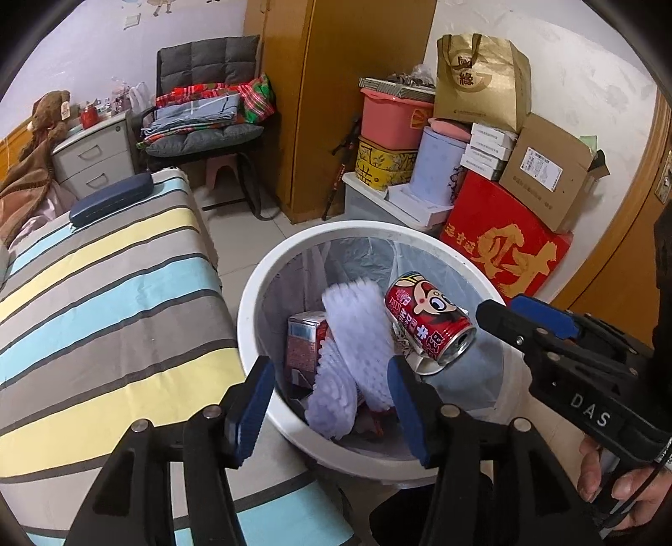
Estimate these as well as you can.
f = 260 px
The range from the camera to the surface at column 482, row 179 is 616 millimetres.
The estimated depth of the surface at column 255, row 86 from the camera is 708 millimetres.
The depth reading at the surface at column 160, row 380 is 135 millimetres.
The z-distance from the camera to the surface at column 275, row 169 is 961 millimetres.
